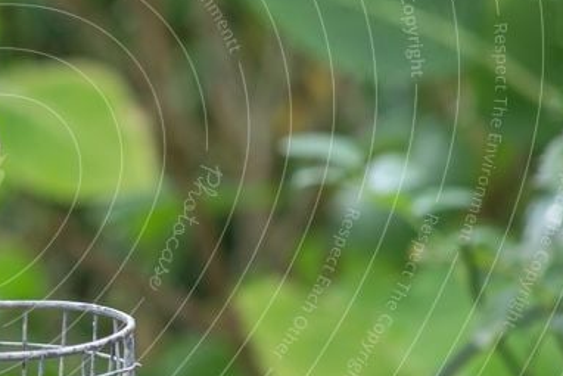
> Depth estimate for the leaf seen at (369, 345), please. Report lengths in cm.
approximately 115.8 cm
